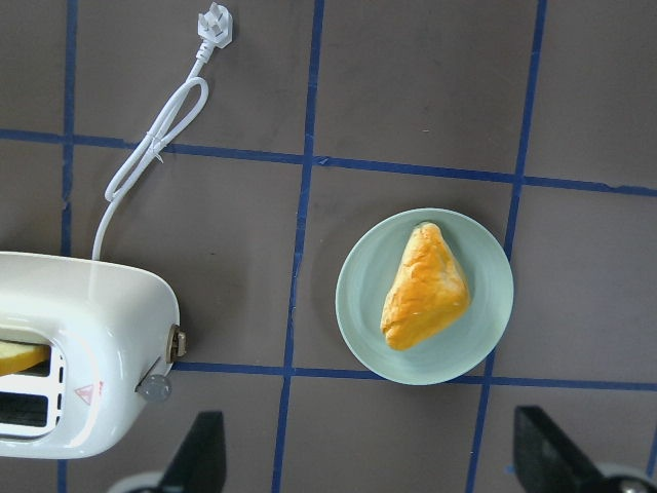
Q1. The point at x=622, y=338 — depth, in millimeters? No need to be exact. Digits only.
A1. 576

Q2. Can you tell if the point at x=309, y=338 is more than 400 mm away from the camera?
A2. yes

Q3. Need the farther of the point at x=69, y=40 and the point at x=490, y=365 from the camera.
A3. point at x=490, y=365

